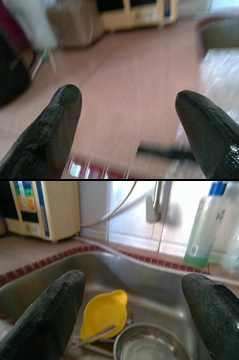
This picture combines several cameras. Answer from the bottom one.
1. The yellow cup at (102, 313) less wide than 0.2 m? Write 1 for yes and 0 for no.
1
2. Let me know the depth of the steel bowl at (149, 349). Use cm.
33.8 cm
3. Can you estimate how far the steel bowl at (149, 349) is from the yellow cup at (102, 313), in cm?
13.7 cm
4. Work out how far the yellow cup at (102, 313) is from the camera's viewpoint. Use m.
0.380 m
